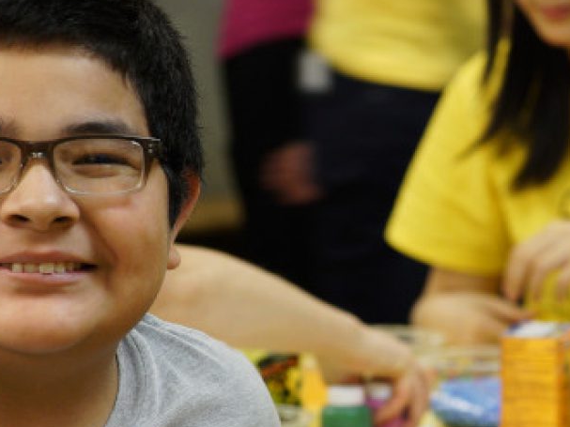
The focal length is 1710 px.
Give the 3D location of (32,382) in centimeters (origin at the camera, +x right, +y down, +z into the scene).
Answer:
(-23, 15, 156)

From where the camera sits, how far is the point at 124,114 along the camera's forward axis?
154cm

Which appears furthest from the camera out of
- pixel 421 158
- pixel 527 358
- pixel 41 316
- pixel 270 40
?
pixel 270 40

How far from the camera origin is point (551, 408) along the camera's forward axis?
2.39 meters

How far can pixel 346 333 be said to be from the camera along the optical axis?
2647mm

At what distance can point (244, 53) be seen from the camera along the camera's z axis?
438 cm

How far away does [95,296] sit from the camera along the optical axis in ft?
4.94

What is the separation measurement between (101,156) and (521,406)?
1.08 m

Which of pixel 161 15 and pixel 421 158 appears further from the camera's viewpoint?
pixel 421 158

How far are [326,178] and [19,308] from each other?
256 centimetres

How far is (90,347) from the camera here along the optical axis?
1536 millimetres

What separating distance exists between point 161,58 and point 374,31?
2348 mm

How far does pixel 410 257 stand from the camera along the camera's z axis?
3.93 metres

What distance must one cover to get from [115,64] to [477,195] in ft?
6.44

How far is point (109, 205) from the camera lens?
1.51m

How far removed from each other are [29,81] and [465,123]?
2.05m

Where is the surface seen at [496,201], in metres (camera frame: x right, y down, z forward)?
(0.43, -0.03, 3.44)

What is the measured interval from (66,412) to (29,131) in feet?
0.91

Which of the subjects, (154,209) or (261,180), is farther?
(261,180)

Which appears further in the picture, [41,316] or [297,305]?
[297,305]

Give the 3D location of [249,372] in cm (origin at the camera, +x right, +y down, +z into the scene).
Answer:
(-4, 16, 178)

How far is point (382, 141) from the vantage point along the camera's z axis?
12.9 ft

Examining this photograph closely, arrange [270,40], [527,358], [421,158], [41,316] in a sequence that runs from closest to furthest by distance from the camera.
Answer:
[41,316], [527,358], [421,158], [270,40]
